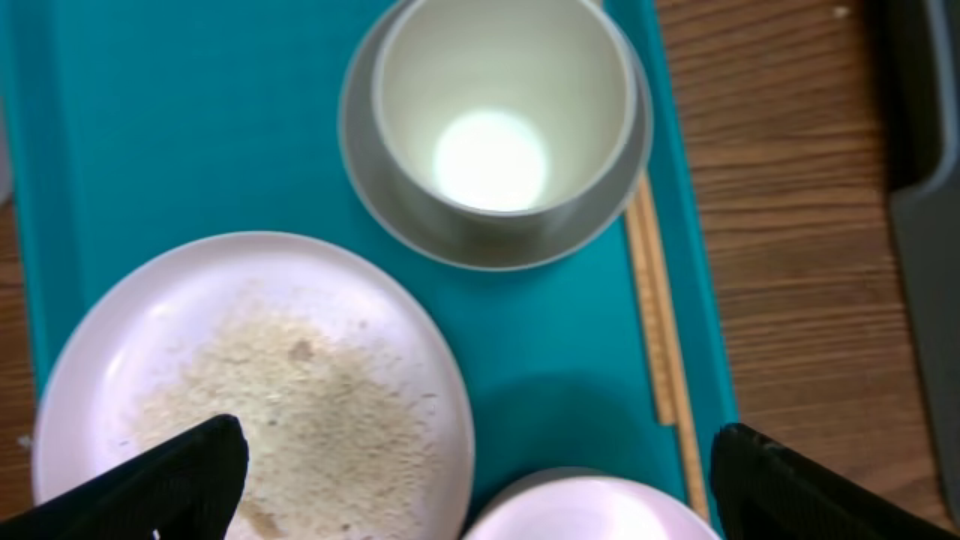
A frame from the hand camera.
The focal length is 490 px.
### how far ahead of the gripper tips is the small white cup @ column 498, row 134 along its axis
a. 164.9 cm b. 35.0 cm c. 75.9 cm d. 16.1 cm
d.

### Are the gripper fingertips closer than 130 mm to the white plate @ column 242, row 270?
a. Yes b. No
b.

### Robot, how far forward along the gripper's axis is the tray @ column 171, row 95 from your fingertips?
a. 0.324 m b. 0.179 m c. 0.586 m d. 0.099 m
b.

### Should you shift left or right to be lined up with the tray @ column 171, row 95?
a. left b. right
a.

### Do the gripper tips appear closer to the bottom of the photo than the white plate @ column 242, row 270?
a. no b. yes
b.

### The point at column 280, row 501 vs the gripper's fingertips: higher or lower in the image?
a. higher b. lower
b.

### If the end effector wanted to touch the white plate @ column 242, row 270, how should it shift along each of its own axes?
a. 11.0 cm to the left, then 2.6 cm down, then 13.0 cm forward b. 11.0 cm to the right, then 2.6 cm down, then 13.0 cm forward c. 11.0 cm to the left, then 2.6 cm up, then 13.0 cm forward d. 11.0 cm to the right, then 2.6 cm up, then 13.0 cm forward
a.

